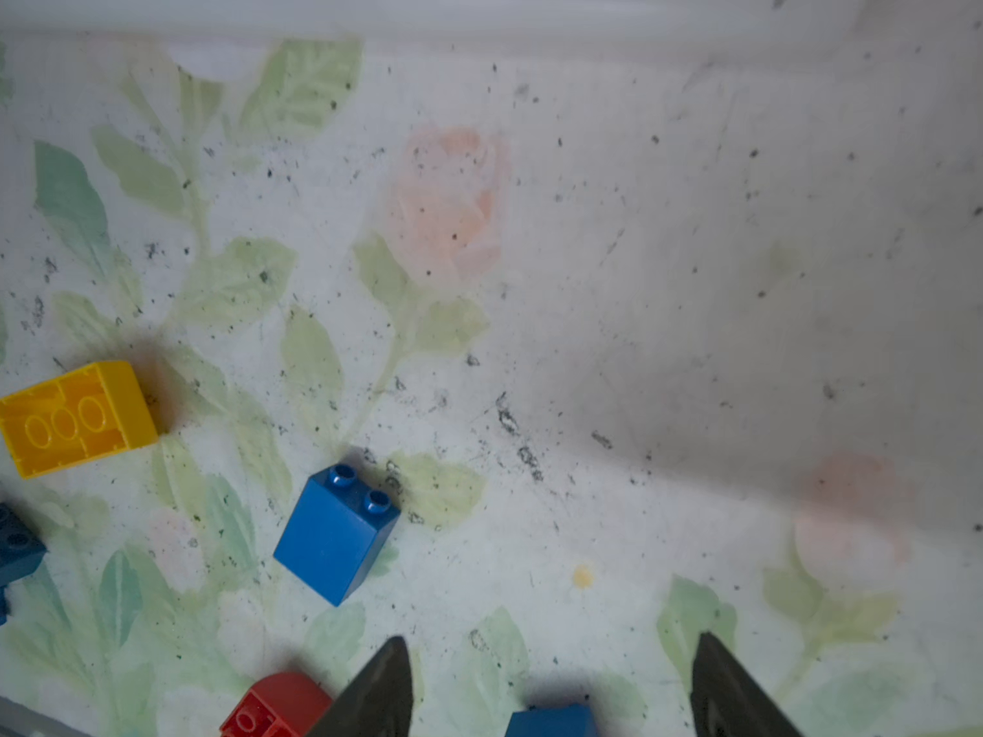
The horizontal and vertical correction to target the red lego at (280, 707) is four inches left and four inches down.
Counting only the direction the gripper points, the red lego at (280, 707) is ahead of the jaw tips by two inches.
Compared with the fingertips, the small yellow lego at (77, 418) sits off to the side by seven inches left.
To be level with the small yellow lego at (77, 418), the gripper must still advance three inches.
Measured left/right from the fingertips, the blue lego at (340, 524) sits three inches left.
